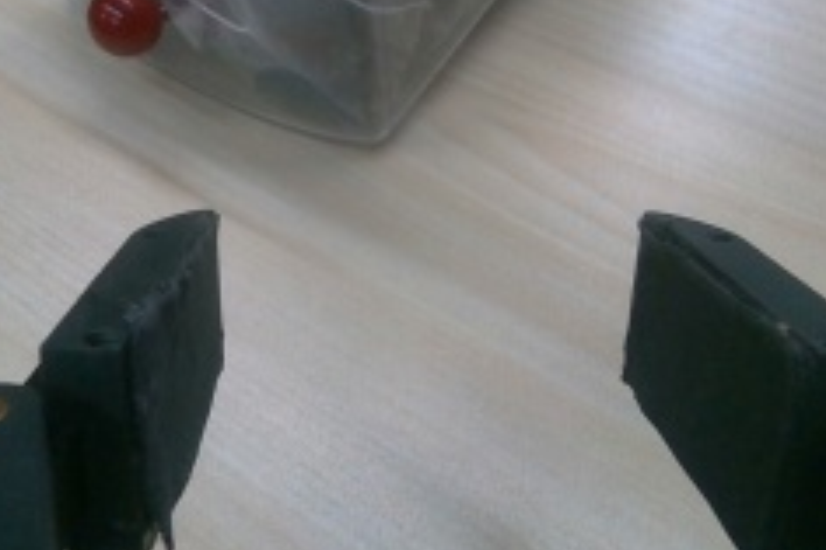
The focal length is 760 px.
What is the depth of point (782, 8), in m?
0.235
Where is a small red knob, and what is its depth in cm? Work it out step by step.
Pixel: (127, 15)
Edges: (89, 19), (162, 19)
Apparent size = 162 - 89 = 73 px
Physical size ~ 1.7 cm
Distance from the camera = focal length * physical size / apparent size = 760 * 1.7 / 73 = 17.7 cm
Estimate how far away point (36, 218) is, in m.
0.183
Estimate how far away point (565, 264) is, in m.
0.176
